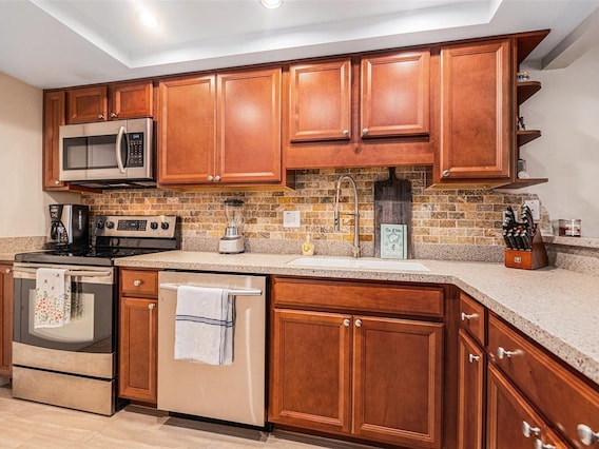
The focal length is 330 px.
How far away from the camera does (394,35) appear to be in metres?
1.80

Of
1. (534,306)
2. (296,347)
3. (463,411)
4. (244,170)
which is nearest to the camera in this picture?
(534,306)

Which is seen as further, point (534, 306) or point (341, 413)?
point (341, 413)

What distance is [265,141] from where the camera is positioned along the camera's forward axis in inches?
83.7

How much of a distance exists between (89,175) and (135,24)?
3.66 feet

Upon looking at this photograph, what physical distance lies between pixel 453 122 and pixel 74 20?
2170 mm

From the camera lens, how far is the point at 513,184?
1886 millimetres

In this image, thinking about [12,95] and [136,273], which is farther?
[12,95]

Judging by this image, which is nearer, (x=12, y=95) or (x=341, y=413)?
(x=341, y=413)

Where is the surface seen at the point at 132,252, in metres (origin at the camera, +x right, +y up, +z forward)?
(-1.18, -0.20, 2.31)

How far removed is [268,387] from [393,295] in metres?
0.85

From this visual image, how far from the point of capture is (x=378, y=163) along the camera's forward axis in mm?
1973

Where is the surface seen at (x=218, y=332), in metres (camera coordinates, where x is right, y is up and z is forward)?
(-0.43, -0.57, 1.75)

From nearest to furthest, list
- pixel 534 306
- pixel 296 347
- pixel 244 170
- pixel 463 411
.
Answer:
pixel 534 306 → pixel 463 411 → pixel 296 347 → pixel 244 170

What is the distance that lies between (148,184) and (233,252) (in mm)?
875

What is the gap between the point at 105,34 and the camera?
76.9 inches

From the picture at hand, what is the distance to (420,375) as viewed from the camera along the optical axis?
5.24 feet

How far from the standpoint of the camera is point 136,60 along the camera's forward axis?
85.6 inches

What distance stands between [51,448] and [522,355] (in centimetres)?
221

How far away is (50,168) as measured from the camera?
2.58 m

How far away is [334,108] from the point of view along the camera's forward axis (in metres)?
2.02

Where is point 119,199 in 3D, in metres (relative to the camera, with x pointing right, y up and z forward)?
(-1.50, 0.21, 2.74)

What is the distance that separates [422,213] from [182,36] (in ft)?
6.13
